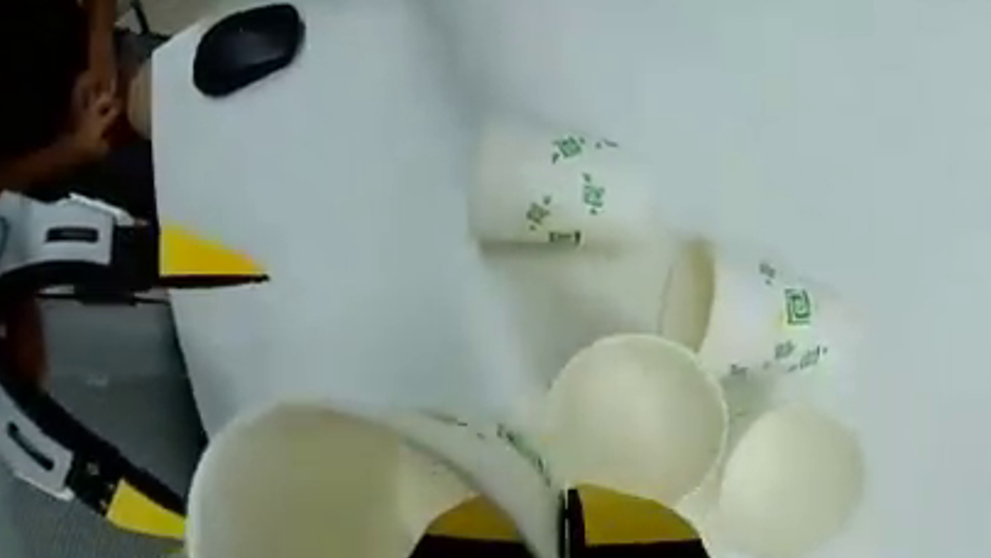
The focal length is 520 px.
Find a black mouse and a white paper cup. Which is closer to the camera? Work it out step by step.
Black mouse: at (253, 42), depth ≈ 31.0 cm
White paper cup: at (546, 184), depth ≈ 23.6 cm
Compare the depths: 23.6 < 31.0
Closer to the camera: white paper cup
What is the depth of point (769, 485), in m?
0.181
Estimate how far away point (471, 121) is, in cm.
31.3
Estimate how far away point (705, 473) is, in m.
0.181
